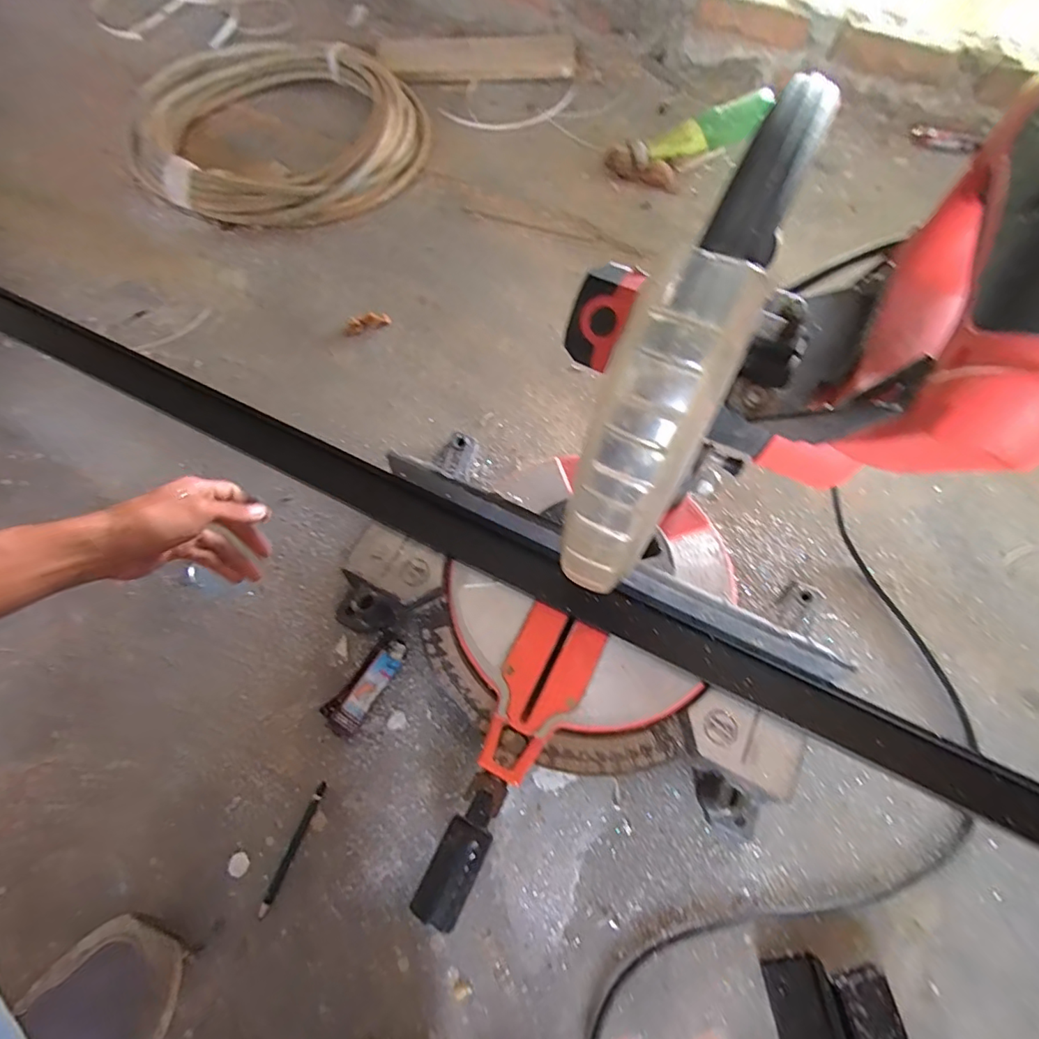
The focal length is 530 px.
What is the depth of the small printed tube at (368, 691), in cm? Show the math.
Opposite edges: (405, 644), (330, 729)
Actual span parallel to the image plane ≈ 11.3 cm
Span in pixels = √((405 − 330)² + (729 − 644)²) = 113 px
Depth = focal length × actual span / span in pixels = 530 × 11.3 / 113 = 53.0 cm
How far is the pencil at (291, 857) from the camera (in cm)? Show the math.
Opposite edges: (324, 781), (259, 918)
Actual span parallel to the image plane ≈ 13.7 cm
Span in pixels = √((324 − 259)² + (918 − 781)²) = 152 px
Depth = focal length × actual span / span in pixels = 530 × 13.7 / 152 = 47.8 cm
